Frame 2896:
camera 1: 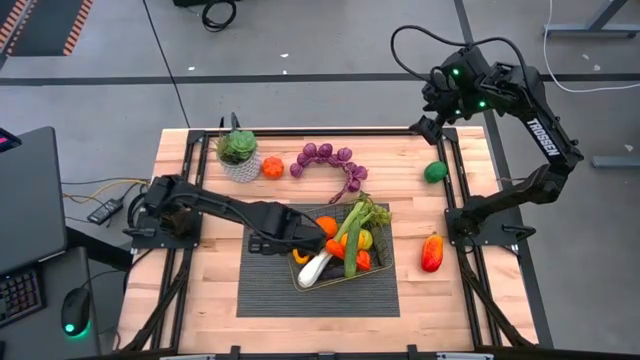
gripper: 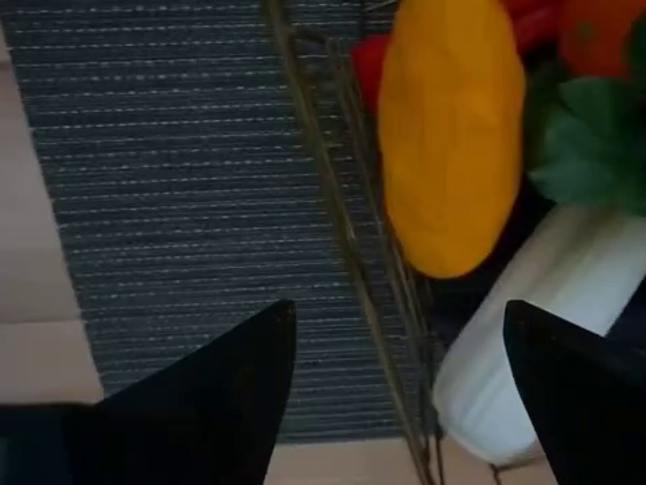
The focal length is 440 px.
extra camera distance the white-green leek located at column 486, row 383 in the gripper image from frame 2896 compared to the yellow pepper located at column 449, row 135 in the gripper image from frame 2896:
2.5 cm
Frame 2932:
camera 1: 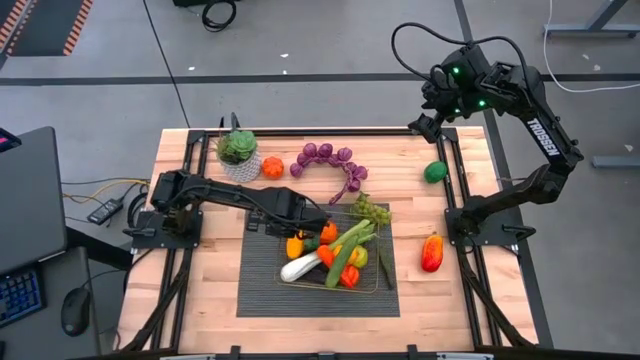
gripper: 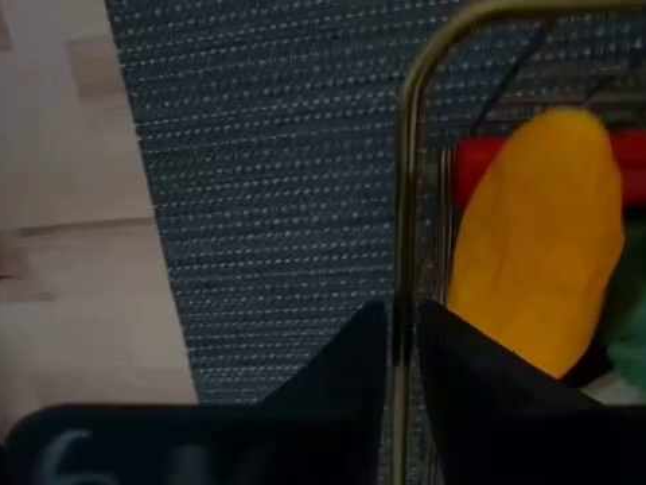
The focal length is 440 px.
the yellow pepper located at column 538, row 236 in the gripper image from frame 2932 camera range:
11.0 cm
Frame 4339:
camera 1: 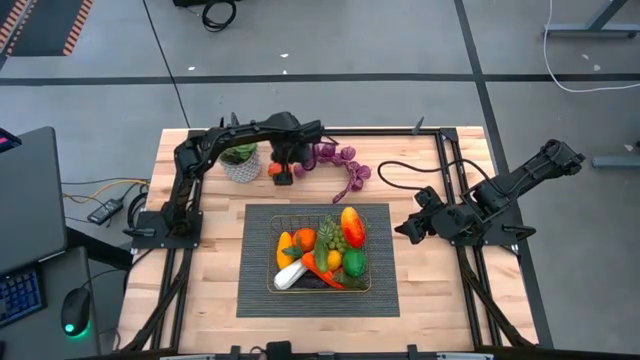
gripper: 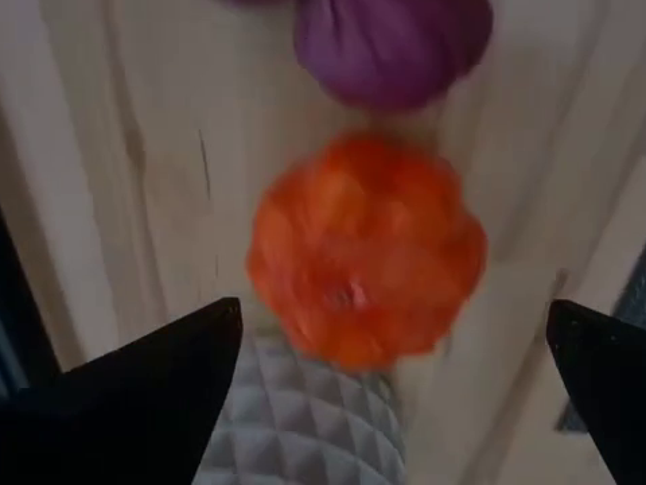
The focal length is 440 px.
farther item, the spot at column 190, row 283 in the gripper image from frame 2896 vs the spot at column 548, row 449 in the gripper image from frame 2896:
the spot at column 190, row 283 in the gripper image from frame 2896
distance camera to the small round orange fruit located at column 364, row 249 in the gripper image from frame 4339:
12.1 cm
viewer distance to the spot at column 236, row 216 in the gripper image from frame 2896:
24.3 cm
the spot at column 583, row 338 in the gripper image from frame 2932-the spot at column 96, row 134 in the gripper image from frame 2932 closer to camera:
the spot at column 583, row 338 in the gripper image from frame 2932
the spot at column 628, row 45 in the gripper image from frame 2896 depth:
11.6 cm
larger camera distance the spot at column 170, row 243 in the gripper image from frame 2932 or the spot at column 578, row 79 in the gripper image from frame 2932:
the spot at column 170, row 243 in the gripper image from frame 2932
